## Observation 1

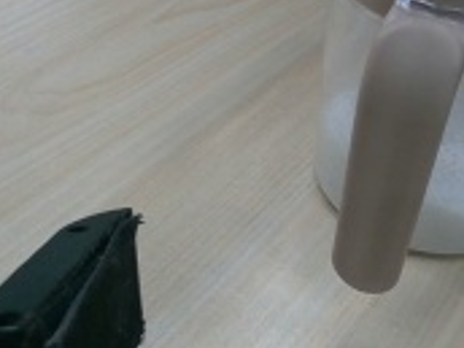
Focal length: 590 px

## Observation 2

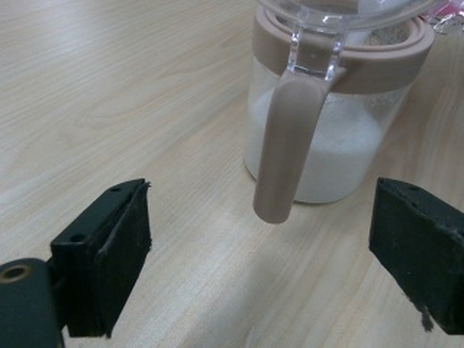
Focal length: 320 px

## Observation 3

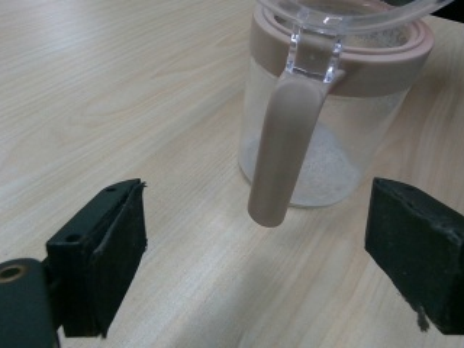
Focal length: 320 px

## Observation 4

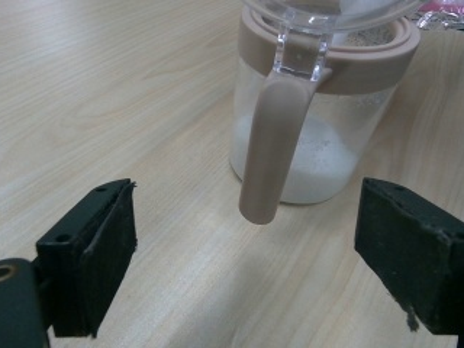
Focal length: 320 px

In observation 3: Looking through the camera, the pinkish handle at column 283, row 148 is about 115 mm away.
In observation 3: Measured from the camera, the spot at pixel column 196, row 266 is 153 mm away.
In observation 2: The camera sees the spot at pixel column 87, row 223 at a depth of 71 mm.
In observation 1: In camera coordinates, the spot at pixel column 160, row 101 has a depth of 237 mm.
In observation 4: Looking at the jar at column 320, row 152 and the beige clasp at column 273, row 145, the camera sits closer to the beige clasp.
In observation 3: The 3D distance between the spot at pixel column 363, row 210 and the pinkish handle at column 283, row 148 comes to 94 mm.
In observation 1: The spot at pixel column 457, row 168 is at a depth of 149 mm.
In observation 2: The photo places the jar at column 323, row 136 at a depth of 146 mm.
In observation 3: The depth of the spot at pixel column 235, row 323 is 136 mm.
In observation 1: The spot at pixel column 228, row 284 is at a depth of 173 mm.
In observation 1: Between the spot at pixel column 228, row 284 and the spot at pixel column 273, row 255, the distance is 18 mm.
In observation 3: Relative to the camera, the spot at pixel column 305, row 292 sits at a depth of 148 mm.
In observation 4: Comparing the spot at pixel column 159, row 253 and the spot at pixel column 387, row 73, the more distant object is the spot at pixel column 159, row 253.
